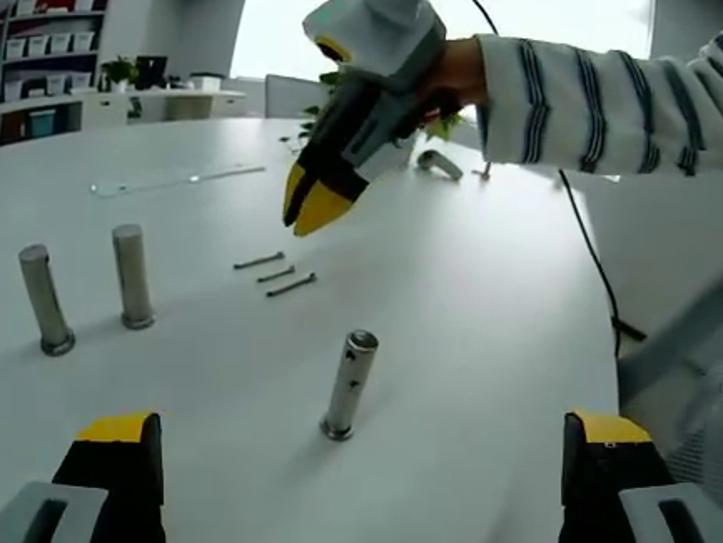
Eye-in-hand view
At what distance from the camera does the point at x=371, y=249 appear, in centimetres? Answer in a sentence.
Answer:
The depth is 37.4 cm.
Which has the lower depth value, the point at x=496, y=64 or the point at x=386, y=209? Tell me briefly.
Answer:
The point at x=496, y=64, I think.
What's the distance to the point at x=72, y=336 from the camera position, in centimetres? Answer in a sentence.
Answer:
Its depth is about 16.3 cm.
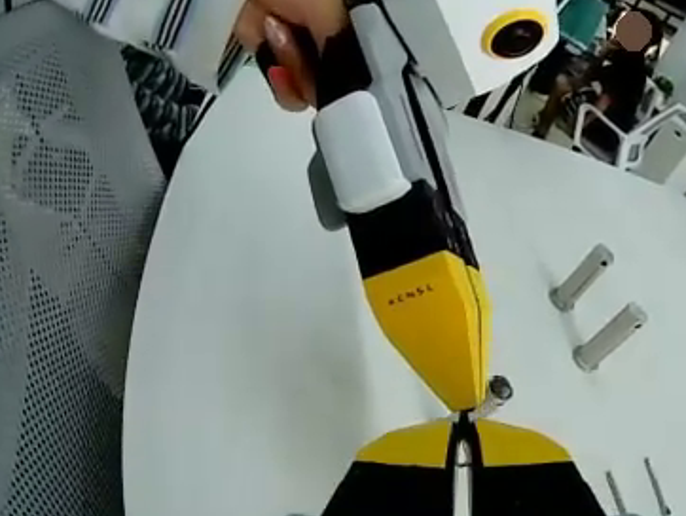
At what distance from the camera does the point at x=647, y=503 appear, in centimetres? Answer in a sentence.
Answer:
The depth is 17.9 cm.
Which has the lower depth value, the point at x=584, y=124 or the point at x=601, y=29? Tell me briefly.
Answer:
The point at x=601, y=29, I think.
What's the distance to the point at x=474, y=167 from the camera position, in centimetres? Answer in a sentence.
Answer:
Its depth is about 42.8 cm.
